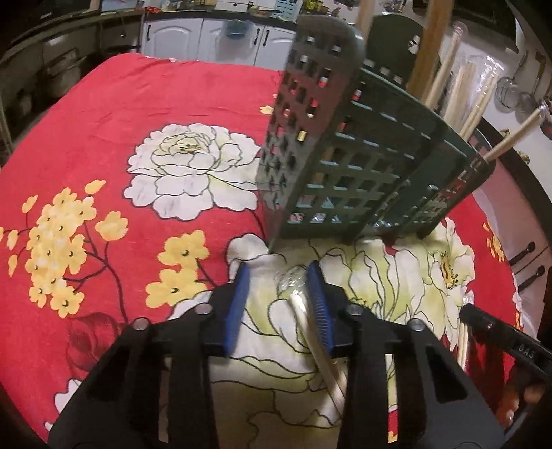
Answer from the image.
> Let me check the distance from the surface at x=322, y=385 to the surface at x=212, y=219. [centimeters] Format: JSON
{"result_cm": 11.3}
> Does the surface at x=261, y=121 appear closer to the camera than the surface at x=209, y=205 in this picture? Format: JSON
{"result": false}
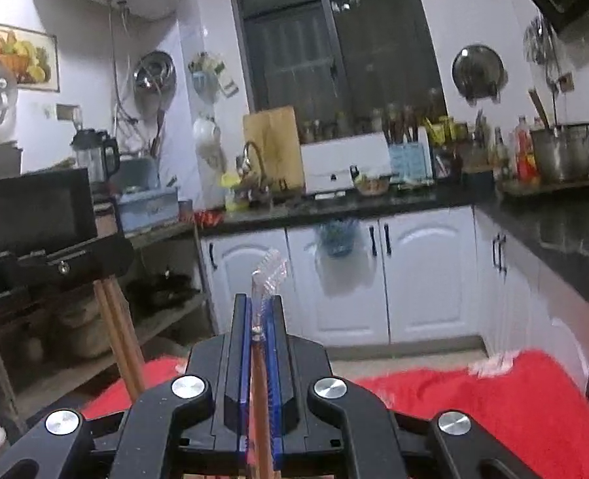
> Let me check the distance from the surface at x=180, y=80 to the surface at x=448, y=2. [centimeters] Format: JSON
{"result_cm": 160.0}
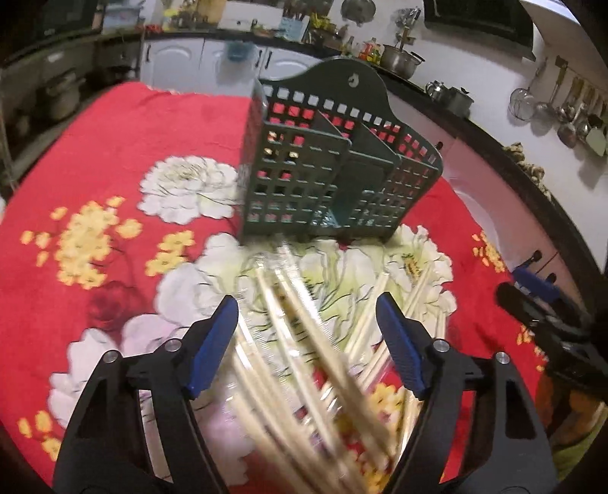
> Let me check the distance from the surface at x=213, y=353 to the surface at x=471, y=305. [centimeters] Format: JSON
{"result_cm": 29.3}
